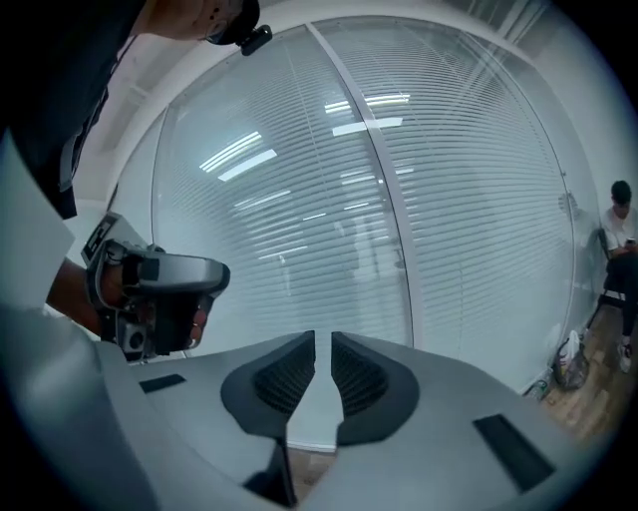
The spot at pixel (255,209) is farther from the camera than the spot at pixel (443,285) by 9.0cm.
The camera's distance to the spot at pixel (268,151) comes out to 39.1cm.
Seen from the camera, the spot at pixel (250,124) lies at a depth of 39.0cm.
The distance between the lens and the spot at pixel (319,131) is 36.0cm.
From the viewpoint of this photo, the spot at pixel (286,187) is 39.3cm away.
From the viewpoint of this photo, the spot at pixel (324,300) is 39.7cm away.
